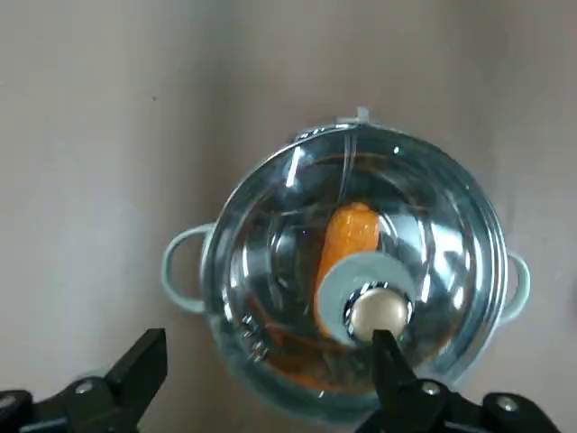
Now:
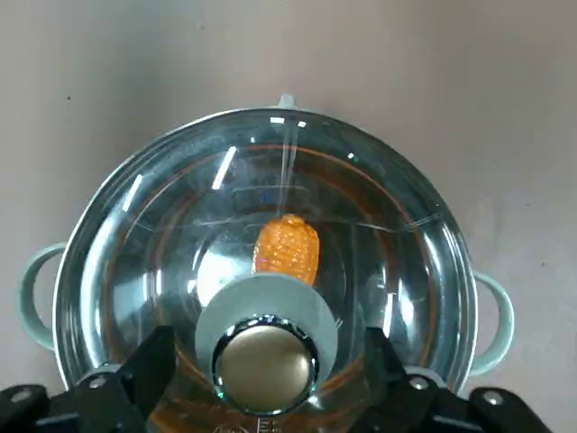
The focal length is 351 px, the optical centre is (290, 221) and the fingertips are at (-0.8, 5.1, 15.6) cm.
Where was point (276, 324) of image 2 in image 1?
[384, 286]
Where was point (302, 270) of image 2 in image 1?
[370, 247]
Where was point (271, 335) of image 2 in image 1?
[383, 293]
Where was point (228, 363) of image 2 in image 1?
[357, 314]
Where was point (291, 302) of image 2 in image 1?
[390, 272]
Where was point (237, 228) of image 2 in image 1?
[305, 214]
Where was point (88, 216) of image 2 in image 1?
[220, 221]
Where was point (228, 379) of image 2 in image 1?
[360, 323]
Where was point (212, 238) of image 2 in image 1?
[284, 224]
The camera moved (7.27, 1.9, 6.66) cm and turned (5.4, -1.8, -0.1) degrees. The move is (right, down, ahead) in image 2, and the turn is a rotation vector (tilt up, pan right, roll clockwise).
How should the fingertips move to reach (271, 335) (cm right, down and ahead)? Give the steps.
Match in image 1: (383, 293)
Lens distortion: small
With the camera's turn undone = (383, 293) rotated by (-5.4, 1.8, 0.1) degrees = (397, 329)
Disparity in x = 397 - 271 = 126 px
Pixels from centre = 397 - 290 = 107 px
Depth = (focal length · move right - pixels from centre · move ahead) / disparity = (351 · 7.27 - 107 · 6.66) / 126 = (2551.77 - 712.62) / 126 = 1839.15 / 126 = 14.6 cm
Right of the camera = (x - centre x) · depth / focal length = (271 - 290) · 14.6 / 351 = -0.8 cm
Down from the camera = (y - centre y) · depth / focal length = (335 - 221) · 14.6 / 351 = 4.7 cm
From the fingertips = (right, down, depth) - fingertips = (-0.8, 4.7, 14.6) - (-0.8, 5.1, 15.6) = (0.0, -0.4, -1.0) cm
Would the fingertips close on that exact spot? yes
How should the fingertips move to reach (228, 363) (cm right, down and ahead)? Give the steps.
Match in image 1: (357, 314)
Lens distortion: small
With the camera's turn undone = (357, 314) rotated by (-5.4, 1.8, 0.1) degrees = (371, 351)
Disparity in x = 371 - 228 = 143 px
Pixels from centre = 371 - 290 = 81 px
Depth = (focal length · move right - pixels from centre · move ahead) / disparity = (351 · 7.27 - 81 · 6.66) / 143 = (2551.77 - 539.46) / 143 = 2012.31 / 143 = 14.1 cm
Right of the camera = (x - centre x) · depth / focal length = (228 - 290) · 14.1 / 351 = -2.5 cm
Down from the camera = (y - centre y) · depth / focal length = (363 - 221) · 14.1 / 351 = 5.7 cm
From the fingertips = (right, down, depth) - fingertips = (-2.5, 5.7, 14.1) - (-0.8, 5.1, 15.6) = (-1.7, 0.6, -1.5) cm
Would the fingertips close on that exact spot? yes
